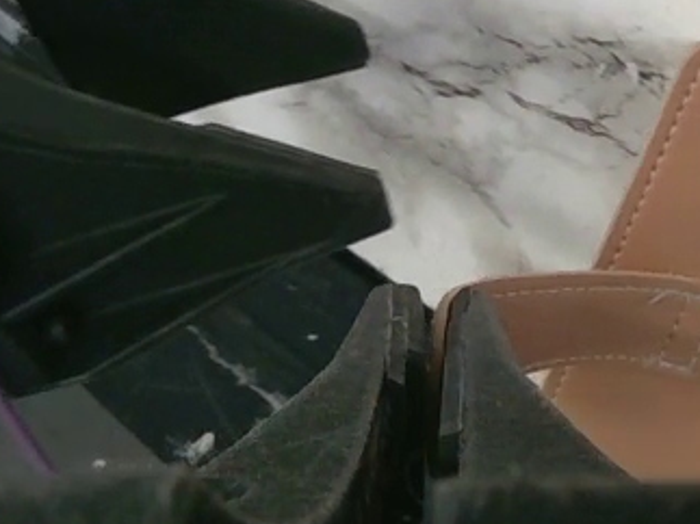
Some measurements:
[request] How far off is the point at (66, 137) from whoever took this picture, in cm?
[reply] 17 cm.
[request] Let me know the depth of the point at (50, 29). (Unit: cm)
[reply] 23 cm.
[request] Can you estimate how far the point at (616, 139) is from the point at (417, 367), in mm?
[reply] 168 mm.
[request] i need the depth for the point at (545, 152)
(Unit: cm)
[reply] 27 cm.
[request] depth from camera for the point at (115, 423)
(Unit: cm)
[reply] 42 cm.
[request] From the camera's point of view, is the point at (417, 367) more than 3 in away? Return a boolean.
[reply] True
